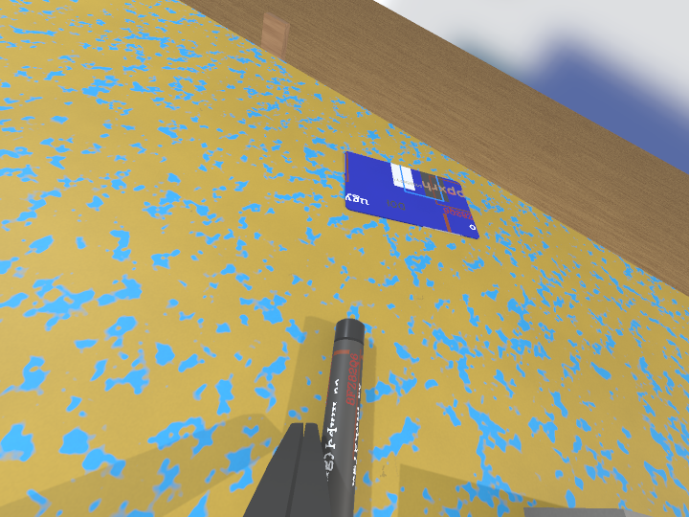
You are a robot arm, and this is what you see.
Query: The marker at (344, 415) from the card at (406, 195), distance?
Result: Approximately 13.6 centimeters.
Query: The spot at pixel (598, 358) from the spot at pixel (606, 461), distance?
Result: Approximately 5.2 centimeters.
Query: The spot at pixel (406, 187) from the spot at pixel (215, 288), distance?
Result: Approximately 13.1 centimeters.
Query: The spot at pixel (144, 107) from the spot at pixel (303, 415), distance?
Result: Approximately 17.5 centimeters.
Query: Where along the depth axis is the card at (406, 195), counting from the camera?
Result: Close to 19.3 centimeters.
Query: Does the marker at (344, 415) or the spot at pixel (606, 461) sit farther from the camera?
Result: The spot at pixel (606, 461) is the more distant one.
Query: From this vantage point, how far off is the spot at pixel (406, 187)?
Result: Estimated at 19.8 centimeters.
